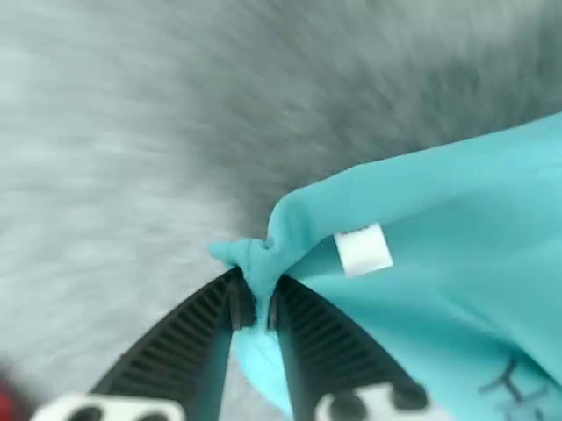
Query: Measure point x=156, y=87 to the teal shirt located at x=422, y=254, straight line.
[1] 15.2 cm
[2] 10.8 cm
Result: 2
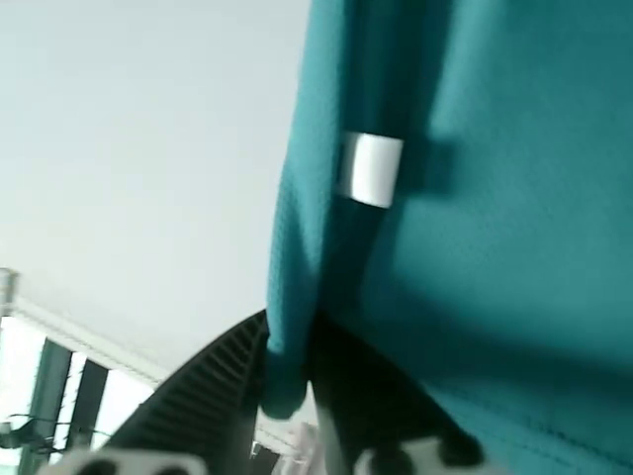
Query: Measure point x=91, y=415 to point x=43, y=227, straight line.
[1] 165.6 cm
[2] 85.7 cm
[3] 23.0 cm
[4] 44.4 cm
Result: 4
